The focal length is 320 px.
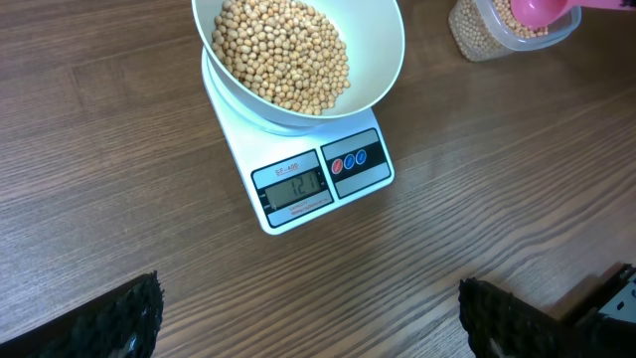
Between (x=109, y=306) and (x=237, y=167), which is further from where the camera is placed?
(x=237, y=167)

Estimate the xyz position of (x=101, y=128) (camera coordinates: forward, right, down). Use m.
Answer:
(0.275, -0.186, -0.044)

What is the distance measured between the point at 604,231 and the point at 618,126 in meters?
0.183

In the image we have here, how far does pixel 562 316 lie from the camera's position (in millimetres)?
403

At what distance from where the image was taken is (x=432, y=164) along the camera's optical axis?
1.248 ft

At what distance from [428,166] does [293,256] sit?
7.47 inches

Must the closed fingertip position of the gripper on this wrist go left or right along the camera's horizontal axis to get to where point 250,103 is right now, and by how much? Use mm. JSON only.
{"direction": "left", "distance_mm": 49}

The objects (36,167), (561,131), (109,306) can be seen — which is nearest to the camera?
(109,306)

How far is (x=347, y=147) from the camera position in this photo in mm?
325

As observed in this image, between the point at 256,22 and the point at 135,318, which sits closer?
the point at 135,318

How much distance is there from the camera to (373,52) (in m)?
0.296

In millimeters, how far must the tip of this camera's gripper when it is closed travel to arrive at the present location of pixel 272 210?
202

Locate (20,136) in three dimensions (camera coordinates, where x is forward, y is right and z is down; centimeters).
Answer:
(25.5, -23.8, -3.4)

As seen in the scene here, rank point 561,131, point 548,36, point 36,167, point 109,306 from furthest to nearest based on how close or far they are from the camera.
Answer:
point 561,131 > point 548,36 > point 36,167 > point 109,306

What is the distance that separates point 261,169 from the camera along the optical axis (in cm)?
29.1

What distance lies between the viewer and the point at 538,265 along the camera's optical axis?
0.405 metres

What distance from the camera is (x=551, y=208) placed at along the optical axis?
431 mm

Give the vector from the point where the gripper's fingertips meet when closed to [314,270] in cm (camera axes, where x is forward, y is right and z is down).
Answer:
(21.7, -0.3, 5.4)

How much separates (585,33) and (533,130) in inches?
9.58

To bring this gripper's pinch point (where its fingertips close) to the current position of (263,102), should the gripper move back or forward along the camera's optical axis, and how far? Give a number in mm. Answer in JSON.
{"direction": "forward", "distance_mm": 122}

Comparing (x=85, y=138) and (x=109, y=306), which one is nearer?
(x=109, y=306)

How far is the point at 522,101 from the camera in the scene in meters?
0.451

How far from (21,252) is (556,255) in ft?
1.857

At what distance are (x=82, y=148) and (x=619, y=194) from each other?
0.689m

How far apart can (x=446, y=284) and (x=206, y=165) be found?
284 millimetres

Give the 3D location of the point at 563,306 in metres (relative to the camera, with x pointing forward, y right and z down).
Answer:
(0.407, 0.313, 0.162)

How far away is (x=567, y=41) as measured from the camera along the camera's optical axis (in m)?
0.512
